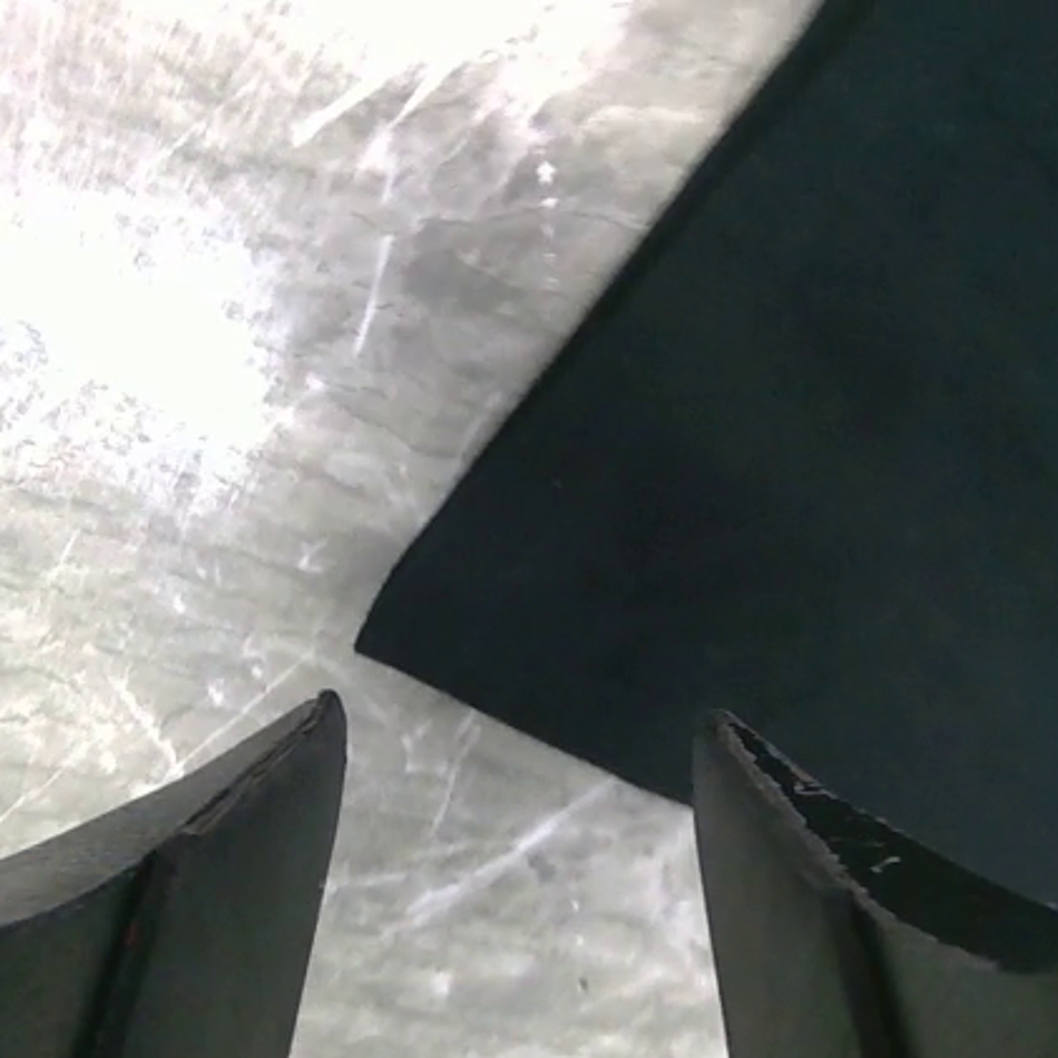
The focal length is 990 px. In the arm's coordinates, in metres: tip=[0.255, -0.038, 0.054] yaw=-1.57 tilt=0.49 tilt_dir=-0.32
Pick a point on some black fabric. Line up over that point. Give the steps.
Black fabric: pixel (941, 458)
Spot straight below the gripper: (485, 605)
Offset right in the image ≈ 0.089 m
Offset up in the image ≈ 0.027 m
Image right, in the arm's axes = (cos(yaw), sin(yaw)) = (cos(-1.57), sin(-1.57)) = (0.001, -1.000)
Image up, in the arm's axes = (-sin(yaw), cos(yaw)) = (1.000, 0.001)
Move = offset right × image right + offset up × image up = 0.089 × (0.001, -1.000) + 0.027 × (1.000, 0.001) = (0.027, -0.089) m
Target = tip + move = (0.255, -0.038) + (0.027, -0.089) = (0.282, -0.127) m
Length of the move = √(0.027² + (-0.089)²) = 0.093 m
Lined up before moving (within 0.02 m)? 0.093 ≥ 0.02, so no
